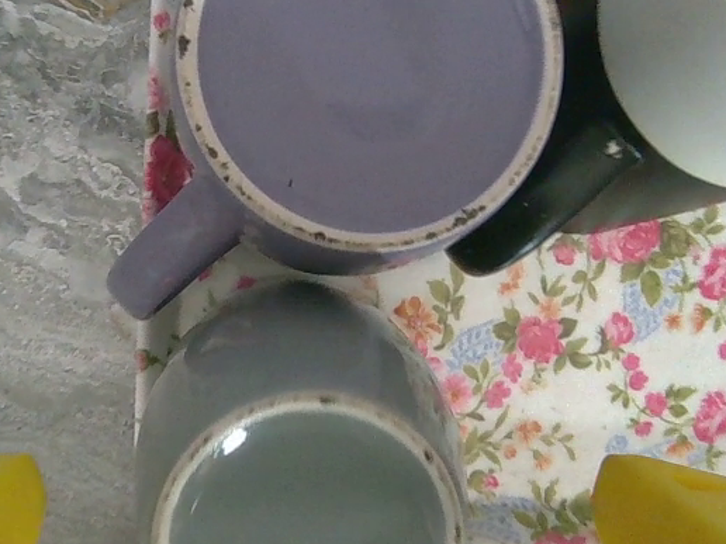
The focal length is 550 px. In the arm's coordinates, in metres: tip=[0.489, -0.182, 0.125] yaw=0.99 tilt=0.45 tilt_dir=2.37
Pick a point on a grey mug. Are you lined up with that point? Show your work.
Grey mug: at (303, 503)
Spot straight below the gripper: (317, 486)
Gap right in the image ≈ -0.003 m
Gap up in the image ≈ -0.003 m
Image right, in the arm's axes = (cos(yaw), sin(yaw)) = (cos(0.99), sin(0.99)) = (0.549, 0.836)
Image up, in the arm's axes = (-sin(yaw), cos(yaw)) = (-0.836, 0.549)
Move = gap right * image right + gap up * image up = -0.003 * (0.549, 0.836) + (-0.003) * (-0.836, 0.549) = (0.001, -0.004) m
Goal = tip + move = (0.489, -0.182) + (0.001, -0.004) = (0.490, -0.186) m
Length of the move = sqrt(0.001^2 + (-0.004)^2) = 0.004 m
Lined up (within 0.02 m)? 0.004 < 0.02, so yes
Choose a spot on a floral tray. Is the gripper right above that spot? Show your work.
Floral tray: at (584, 363)
Spot straight below the gripper: (317, 486)
Gap right in the image ≈ 0.106 m
Gap up in the image ≈ 0.003 m
Image right, in the arm's axes = (cos(yaw), sin(yaw)) = (cos(0.99), sin(0.99)) = (0.549, 0.836)
Image up, in the arm's axes = (-sin(yaw), cos(yaw)) = (-0.836, 0.549)
Move = gap right * image right + gap up * image up = 0.106 * (0.549, 0.836) + 0.003 * (-0.836, 0.549) = (0.056, 0.090) m
Goal = tip + move = (0.489, -0.182) + (0.056, 0.090) = (0.545, -0.092) m
Length of the move = sqrt(0.056^2 + 0.090^2) = 0.106 m
Lined up (within 0.02 m)? 0.106 >= 0.02, so no
